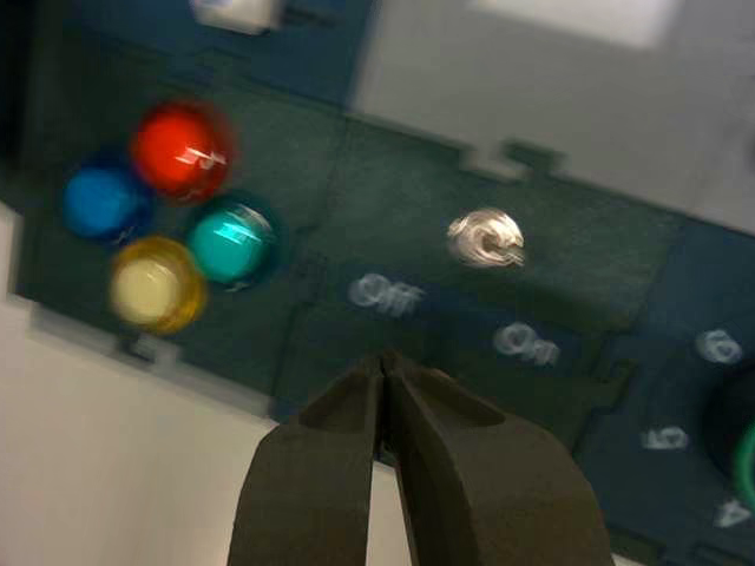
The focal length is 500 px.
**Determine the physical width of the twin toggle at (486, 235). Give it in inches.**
0.8 in.

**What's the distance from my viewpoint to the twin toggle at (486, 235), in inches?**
5.9 in.

